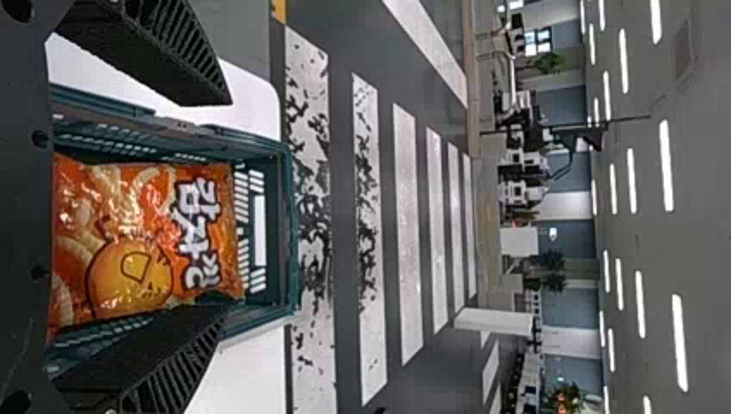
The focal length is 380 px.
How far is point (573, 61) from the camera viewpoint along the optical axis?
1213.9 centimetres

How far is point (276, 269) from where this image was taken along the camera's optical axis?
44.9 cm

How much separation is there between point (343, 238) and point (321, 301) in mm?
432

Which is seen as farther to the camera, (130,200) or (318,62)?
(318,62)

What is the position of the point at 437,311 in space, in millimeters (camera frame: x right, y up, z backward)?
(782, -1165, -4096)

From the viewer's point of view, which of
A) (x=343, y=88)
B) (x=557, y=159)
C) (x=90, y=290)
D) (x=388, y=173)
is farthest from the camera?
(x=557, y=159)

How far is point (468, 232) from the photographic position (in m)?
5.73

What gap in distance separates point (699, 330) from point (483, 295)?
2.85 metres

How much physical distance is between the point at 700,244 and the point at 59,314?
557.8cm

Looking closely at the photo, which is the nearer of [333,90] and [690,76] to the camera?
[333,90]

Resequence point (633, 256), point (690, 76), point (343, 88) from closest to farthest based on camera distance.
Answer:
1. point (343, 88)
2. point (690, 76)
3. point (633, 256)

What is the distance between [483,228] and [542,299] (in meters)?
8.01

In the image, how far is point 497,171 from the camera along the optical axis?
26.530 feet

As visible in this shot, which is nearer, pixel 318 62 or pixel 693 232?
pixel 318 62

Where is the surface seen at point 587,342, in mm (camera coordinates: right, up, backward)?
(7323, -4546, -12267)

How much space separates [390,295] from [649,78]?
5.60 meters

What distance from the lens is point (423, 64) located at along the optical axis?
4084mm

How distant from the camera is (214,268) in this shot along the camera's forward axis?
399 millimetres

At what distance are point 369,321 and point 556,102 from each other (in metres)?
12.46

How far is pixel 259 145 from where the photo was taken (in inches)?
16.11

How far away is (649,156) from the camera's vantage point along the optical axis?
6.03 m

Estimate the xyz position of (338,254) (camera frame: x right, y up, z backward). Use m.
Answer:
(-0.165, -0.302, -2.298)

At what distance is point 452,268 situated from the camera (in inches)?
189.57
